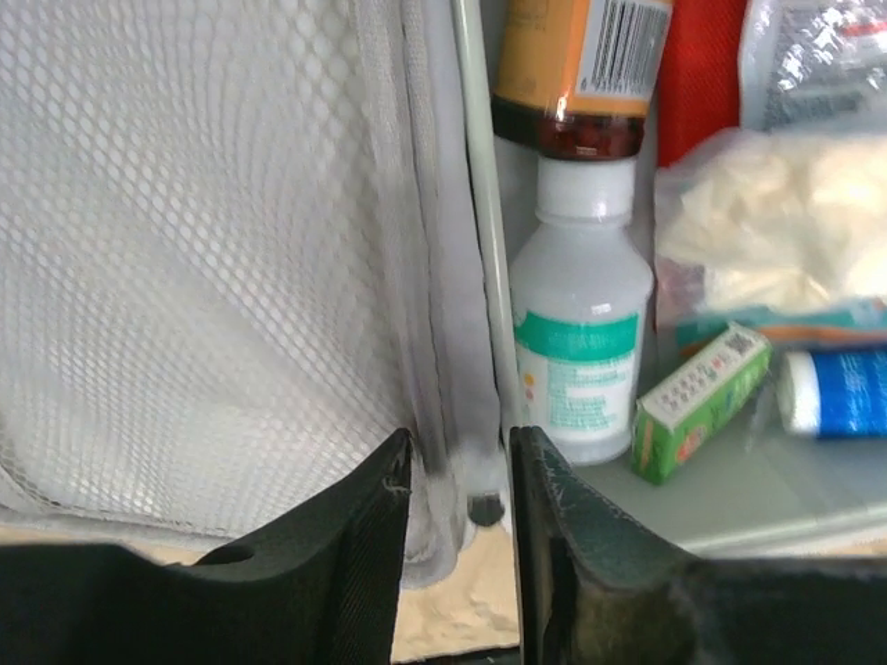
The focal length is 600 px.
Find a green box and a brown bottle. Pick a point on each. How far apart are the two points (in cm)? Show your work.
Green box: at (688, 408), depth: about 19.4 cm
Brown bottle: at (582, 45), depth: about 14.3 cm
Difference in the image plane: about 10.2 cm
Depth difference = 19.4 - 14.3 = 5.1 cm
Straight-line distance = sqrt(difference in the image plane^2 + depth difference^2) = sqrt(10.2^2 + 5.1^2) = 11.4 cm
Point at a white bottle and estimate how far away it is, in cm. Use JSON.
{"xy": [582, 277], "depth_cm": 17.8}
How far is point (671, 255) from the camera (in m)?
0.189
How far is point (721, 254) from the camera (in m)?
0.183
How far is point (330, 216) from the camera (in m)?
0.118
